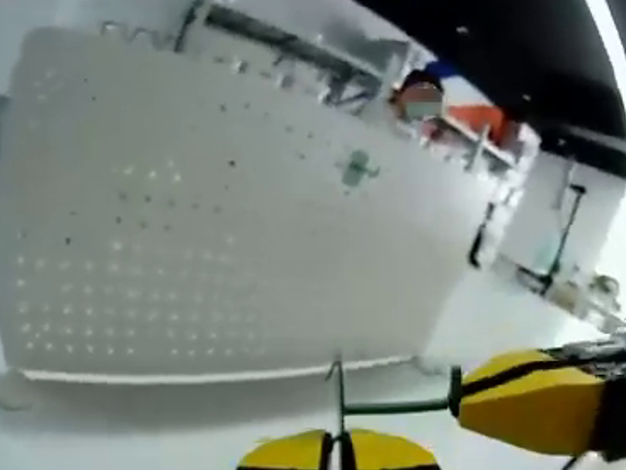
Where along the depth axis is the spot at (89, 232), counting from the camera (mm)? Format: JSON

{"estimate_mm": 308}

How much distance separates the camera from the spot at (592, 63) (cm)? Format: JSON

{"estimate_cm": 231.9}

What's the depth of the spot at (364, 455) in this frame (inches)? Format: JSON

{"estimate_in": 3.1}

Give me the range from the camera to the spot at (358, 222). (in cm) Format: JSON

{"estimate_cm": 47.7}

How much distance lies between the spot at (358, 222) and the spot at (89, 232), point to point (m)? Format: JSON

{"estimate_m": 0.327}

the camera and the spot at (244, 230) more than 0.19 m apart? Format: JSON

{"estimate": true}

